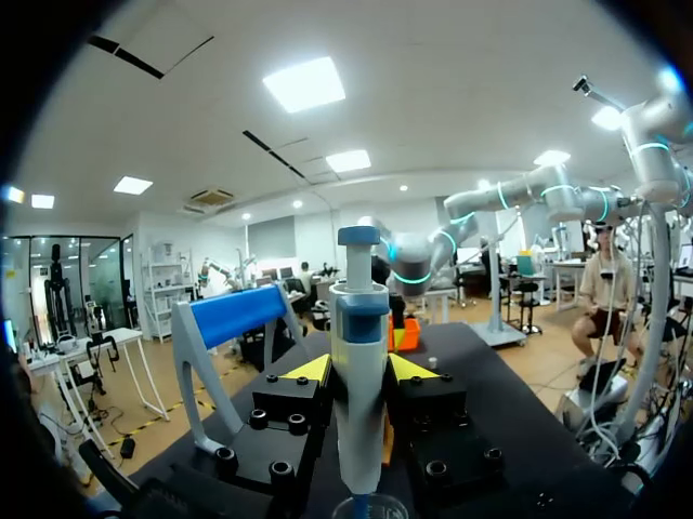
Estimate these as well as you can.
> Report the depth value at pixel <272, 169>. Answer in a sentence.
Relative to the camera, pixel <272, 169> sits at a depth of 315 centimeters.
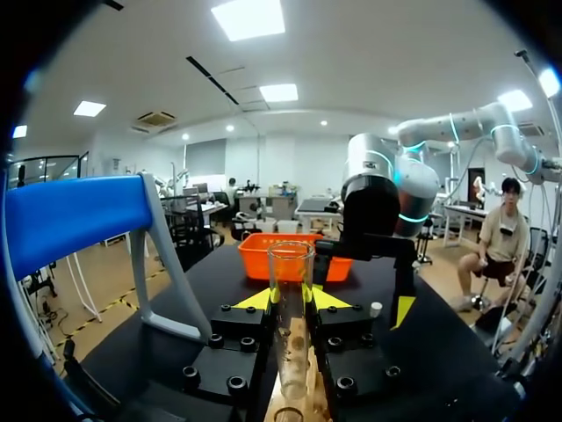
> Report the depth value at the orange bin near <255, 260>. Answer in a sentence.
Relative to the camera, the orange bin near <255, 260> sits at a depth of 46 centimeters.
